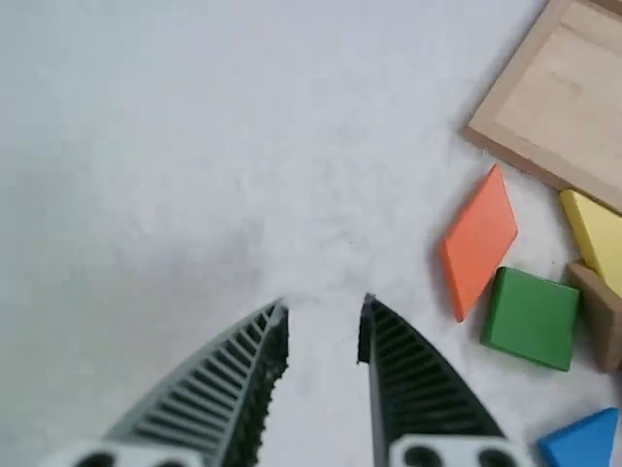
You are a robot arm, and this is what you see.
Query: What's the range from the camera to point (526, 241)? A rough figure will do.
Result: 8 in.
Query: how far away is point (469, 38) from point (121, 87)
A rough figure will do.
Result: 7 in.
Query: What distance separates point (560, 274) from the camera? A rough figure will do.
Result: 8 in.
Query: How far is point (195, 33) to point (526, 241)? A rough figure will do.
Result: 8 in.
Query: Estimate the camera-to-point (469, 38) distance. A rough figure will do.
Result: 9 in.
